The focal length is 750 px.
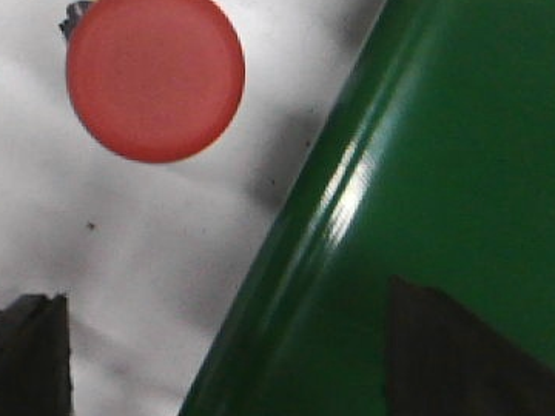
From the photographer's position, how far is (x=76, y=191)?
230 mm

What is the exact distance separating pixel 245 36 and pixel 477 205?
3.60 inches

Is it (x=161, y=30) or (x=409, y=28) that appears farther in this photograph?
(x=409, y=28)

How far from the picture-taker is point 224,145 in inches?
9.44

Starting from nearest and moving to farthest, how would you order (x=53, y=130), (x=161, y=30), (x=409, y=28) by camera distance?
(x=161, y=30), (x=409, y=28), (x=53, y=130)

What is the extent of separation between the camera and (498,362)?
96 mm

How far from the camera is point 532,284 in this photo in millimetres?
199

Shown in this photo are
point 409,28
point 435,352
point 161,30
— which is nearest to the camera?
point 435,352

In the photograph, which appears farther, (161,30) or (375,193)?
(375,193)

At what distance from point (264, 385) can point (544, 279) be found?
0.077 meters

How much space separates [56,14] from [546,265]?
0.502ft

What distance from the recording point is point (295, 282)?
0.181 m

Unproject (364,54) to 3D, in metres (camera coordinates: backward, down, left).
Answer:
(-0.185, -0.038, -0.021)

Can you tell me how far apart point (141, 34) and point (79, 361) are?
0.412 ft

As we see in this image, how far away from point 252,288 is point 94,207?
0.071 metres

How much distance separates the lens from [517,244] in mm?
195

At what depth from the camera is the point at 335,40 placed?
0.243 metres

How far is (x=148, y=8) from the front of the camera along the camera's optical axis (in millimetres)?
154

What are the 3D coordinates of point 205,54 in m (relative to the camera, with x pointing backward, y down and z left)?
(-0.159, -0.033, 0.015)

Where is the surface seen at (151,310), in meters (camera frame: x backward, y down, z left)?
(-0.244, 0.033, 0.041)

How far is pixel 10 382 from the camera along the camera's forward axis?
0.303ft

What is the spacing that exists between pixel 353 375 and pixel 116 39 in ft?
0.322

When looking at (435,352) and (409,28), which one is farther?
(409,28)
